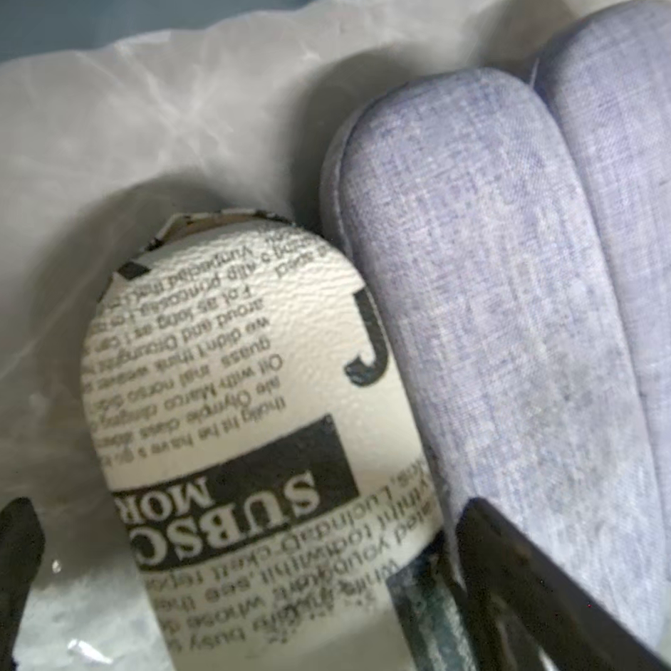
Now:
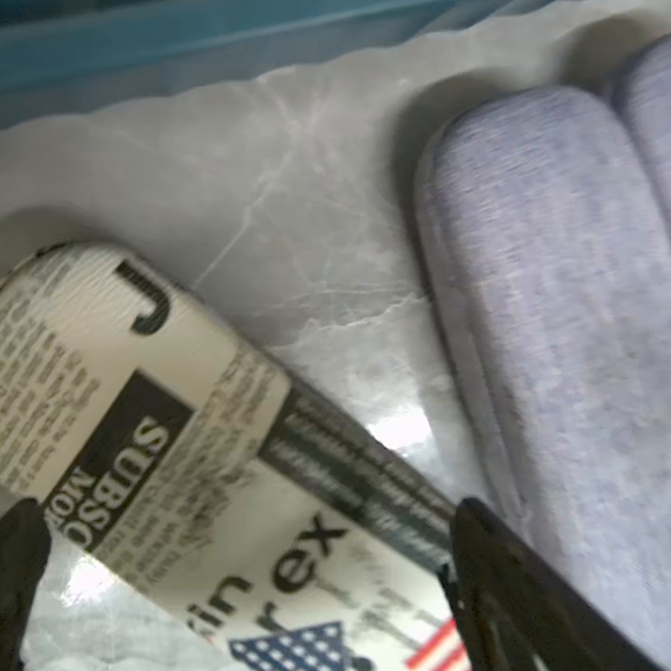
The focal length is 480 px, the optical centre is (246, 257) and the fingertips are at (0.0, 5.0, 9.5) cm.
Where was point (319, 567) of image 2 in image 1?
out of view
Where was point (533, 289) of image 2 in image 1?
[463, 327]
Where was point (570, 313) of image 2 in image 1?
[504, 353]
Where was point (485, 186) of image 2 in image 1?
[407, 198]
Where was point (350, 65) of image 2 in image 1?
[242, 31]
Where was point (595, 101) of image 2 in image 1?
[525, 89]
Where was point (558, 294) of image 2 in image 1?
[491, 331]
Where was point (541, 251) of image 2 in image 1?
[471, 278]
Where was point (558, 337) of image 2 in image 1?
[491, 385]
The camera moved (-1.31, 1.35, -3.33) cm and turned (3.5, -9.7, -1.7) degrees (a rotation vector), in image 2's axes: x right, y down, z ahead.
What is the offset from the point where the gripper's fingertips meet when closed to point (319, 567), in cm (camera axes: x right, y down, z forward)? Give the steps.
Match in image 1: out of view, so can't triangulate
Depth by eye ≈ 10.3 cm
Right of the camera ≈ 1.6 cm
Down from the camera ≈ 6.2 cm
Offset = (right, down, depth) − fingertips = (1.6, 6.2, 10.3) − (0.0, 5.0, 9.5) = (1.6, 1.2, 0.8) cm
Between the fingers? maybe
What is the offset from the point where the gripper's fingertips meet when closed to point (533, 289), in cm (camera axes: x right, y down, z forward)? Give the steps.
Match in image 1: (463, 327)
Lens distortion: small
With the camera's turn undone = (463, 327) rotated by (-3.5, 9.7, 1.7) degrees = (571, 374)
Disparity in y = 374 − 289 = 85 px
Pixels from centre = 374 − 257 = 117 px
Depth = (focal length × move down − pixels from centre × move ahead) ÷ disparity = (480 × 1.35 − 117 × (-3.33)) ÷ 85 = (648 − (-389.61)) ÷ 85 = 1037.61 ÷ 85 = 12.2 cm
Right of the camera = (x − centre x) × depth ÷ focal length = (533 − 246) × 12.2 ÷ 480 = 7.3 cm
Down from the camera = (y − centre y) × depth ÷ focal length = (289 − 257) × 12.2 ÷ 480 = 0.8 cm
Offset = (right, down, depth) − fingertips = (7.3, 0.8, 12.2) − (0.0, 5.0, 9.5) = (7.3, -4.2, 2.7) cm
Between the fingers? no
